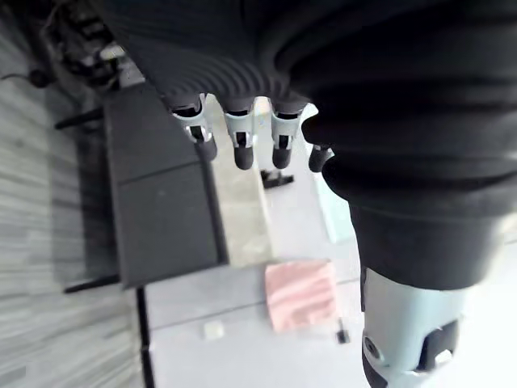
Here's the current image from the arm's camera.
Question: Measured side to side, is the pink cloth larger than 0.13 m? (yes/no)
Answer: Yes

